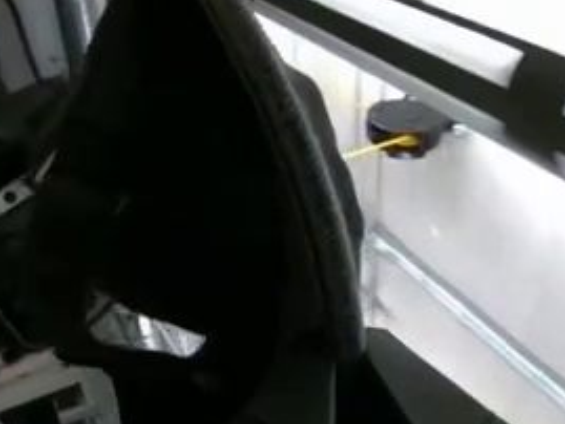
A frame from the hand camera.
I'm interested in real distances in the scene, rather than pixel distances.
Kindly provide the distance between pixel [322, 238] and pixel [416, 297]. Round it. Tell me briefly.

I get 3.3 m.

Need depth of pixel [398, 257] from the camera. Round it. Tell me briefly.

It's 3.3 m away.

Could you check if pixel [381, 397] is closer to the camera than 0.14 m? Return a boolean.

true

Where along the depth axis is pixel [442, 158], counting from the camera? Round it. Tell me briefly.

Somewhere near 2.8 m.

